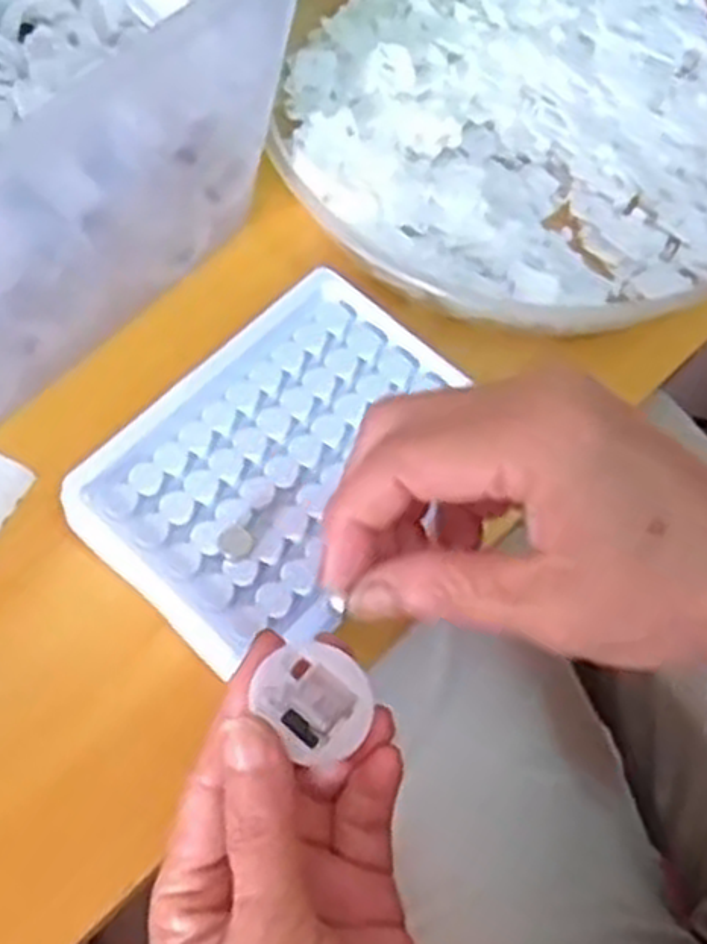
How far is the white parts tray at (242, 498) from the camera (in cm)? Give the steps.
Edge pixels: (421, 338), (153, 606)
Actual span ≈ 13.3 cm
Apparent span = √((421 − 153)² + (606 − 338)²) = 379 px
Focal length ≈ 1080 px
Depth = focal length × actual span ÷ apparent span = 1080 × 13.3 ÷ 379 = 37.9 cm
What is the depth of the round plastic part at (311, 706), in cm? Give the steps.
Edge pixels: (275, 650), (357, 750)
Actual span ≈ 3.5 cm
Apparent span = √((357 − 275)² + (750 − 650)²) = 129 px
Depth = focal length × actual span ÷ apparent span = 1080 × 3.5 ÷ 129 = 29.3 cm
